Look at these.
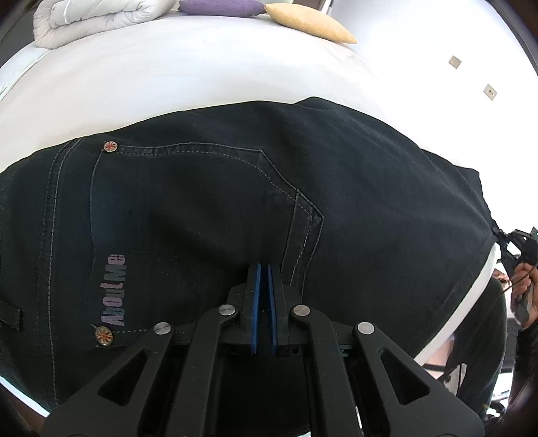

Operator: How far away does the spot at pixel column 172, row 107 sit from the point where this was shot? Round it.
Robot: 0.26 m
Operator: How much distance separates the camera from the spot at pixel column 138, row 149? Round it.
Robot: 0.19 m
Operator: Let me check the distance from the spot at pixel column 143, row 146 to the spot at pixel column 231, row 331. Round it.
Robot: 0.22 m
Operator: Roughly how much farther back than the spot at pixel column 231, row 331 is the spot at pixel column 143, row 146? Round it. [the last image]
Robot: 0.13 m
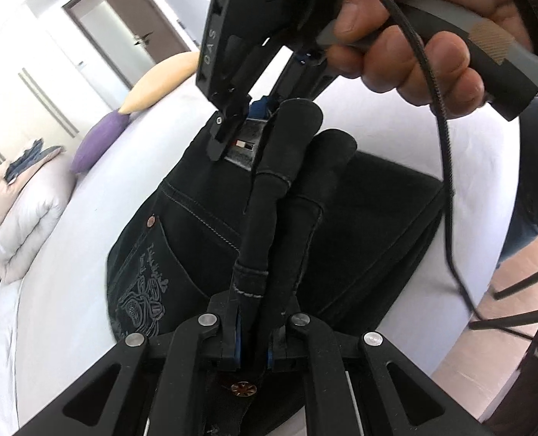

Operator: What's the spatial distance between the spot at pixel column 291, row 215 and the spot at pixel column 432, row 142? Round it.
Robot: 0.18 m
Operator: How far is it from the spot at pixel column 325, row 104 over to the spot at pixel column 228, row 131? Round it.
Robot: 0.17 m
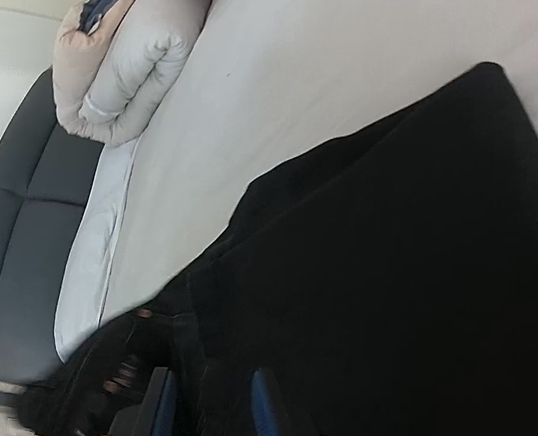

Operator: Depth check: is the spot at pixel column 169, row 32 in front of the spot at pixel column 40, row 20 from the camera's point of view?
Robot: Yes
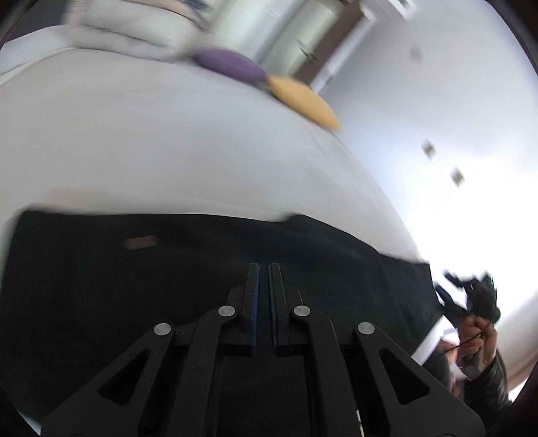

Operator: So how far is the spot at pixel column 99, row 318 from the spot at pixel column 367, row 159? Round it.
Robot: 2.40 m
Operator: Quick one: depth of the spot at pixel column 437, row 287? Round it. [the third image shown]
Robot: 0.15 m
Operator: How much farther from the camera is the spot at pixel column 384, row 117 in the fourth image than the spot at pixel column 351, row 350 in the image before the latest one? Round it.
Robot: 1.73 m
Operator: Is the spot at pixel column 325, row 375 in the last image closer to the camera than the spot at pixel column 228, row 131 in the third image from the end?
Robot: Yes
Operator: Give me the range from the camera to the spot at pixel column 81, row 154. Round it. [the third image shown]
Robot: 1.94 m
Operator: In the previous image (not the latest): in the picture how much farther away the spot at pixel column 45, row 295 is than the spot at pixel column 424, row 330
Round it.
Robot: 1.38 m
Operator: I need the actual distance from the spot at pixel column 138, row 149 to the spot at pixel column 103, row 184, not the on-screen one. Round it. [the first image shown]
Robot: 0.06 m
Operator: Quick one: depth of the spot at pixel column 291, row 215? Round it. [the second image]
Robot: 0.09 m
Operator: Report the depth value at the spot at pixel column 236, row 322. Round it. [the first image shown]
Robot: 0.07 m
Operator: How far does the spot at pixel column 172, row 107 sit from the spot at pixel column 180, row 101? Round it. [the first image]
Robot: 0.02 m
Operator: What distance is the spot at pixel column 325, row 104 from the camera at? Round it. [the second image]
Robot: 0.28 m
